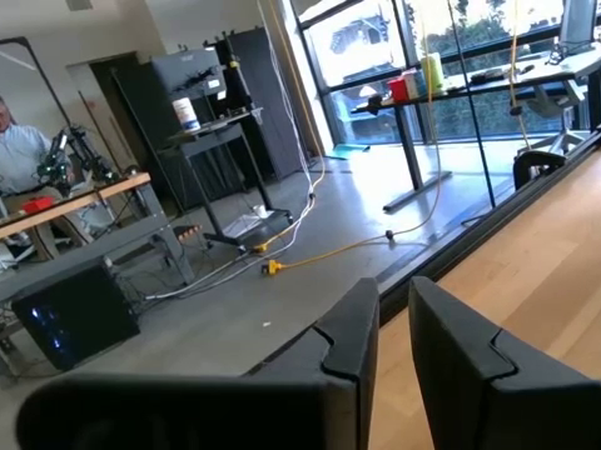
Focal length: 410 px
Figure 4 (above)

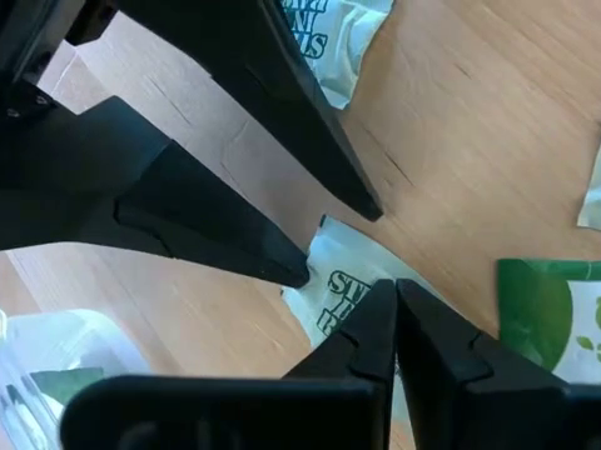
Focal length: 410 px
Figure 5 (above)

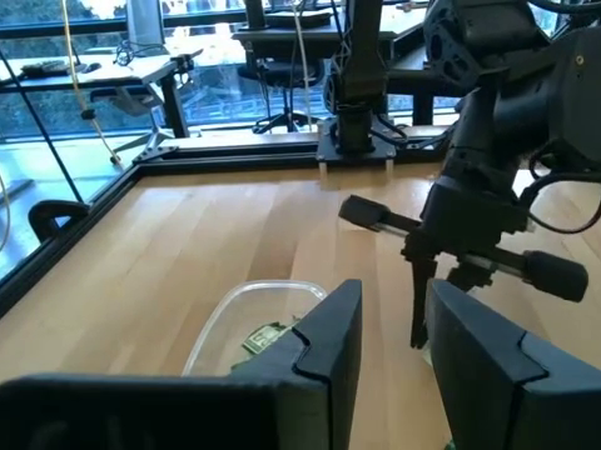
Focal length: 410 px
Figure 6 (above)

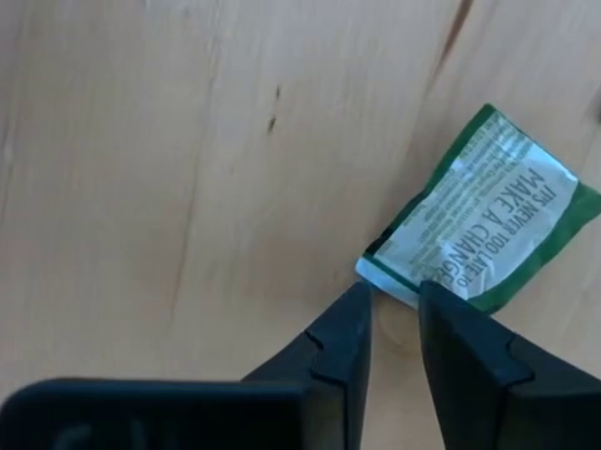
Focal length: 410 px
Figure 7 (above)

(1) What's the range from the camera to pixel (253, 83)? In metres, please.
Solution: 0.09 m
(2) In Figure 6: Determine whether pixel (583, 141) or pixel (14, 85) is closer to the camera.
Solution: Pixel (583, 141)
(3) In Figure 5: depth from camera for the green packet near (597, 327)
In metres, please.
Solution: 0.08 m
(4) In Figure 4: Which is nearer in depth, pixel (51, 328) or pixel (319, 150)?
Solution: Pixel (51, 328)
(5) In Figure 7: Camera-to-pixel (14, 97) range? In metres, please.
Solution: 0.10 m
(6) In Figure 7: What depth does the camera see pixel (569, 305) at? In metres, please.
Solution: 0.10 m
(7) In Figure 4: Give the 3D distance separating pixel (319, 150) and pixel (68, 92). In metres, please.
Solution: 2.55 m
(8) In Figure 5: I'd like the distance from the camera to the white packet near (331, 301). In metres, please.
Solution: 0.12 m
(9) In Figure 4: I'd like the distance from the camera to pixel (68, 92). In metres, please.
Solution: 3.96 m
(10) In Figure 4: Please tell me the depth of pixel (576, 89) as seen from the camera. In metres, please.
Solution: 2.46 m
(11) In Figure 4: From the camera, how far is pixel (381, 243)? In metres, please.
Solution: 2.61 m
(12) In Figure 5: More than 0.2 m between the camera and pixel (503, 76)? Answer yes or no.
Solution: No
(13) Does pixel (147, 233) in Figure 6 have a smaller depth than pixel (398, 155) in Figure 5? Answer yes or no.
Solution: No
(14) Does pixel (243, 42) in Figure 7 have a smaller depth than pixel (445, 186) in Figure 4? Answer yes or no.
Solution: Yes
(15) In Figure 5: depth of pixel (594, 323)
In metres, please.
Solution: 0.08 m
